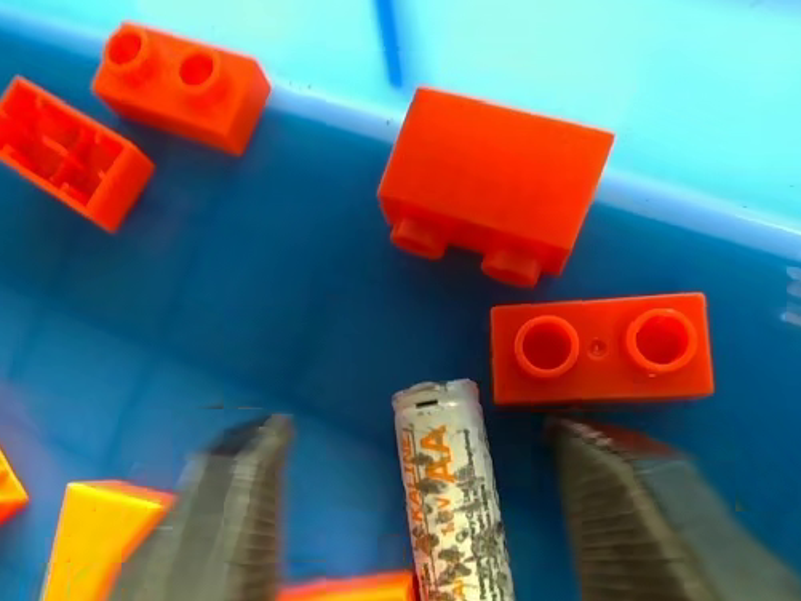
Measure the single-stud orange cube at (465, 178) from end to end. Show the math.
Physical span ~ 3.2 cm
Endpoints: (392, 156), (585, 216)
Span in pixels = sqrt((585 - 392)**2 + (216 - 156)**2) = 202 px
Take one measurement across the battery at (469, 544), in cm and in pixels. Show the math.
Physical span ~ 1.5 cm
Endpoints: (412, 554), (504, 539)
Span in pixels = sqrt((504 - 412)**2 + (554 - 539)**2) = 93 px
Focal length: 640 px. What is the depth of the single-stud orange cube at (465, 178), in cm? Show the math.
Depth = focal length * physical span / span in pixels = 640 * 3.2 / 202 = 10.1 cm
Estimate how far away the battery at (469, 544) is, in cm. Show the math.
Depth = focal length * physical span / span in pixels = 640 * 1.5 / 93 = 10.3 cm
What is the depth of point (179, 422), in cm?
12.3
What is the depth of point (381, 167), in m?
0.120
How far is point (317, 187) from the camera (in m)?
0.123
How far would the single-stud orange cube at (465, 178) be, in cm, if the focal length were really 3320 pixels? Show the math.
Depth = focal length * physical span / span in pixels = 3320 * 3.2 / 202 = 52.6 cm
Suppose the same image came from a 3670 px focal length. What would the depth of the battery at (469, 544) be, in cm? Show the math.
Depth = focal length * physical span / span in pixels = 3670 * 1.5 / 93 = 59.2 cm
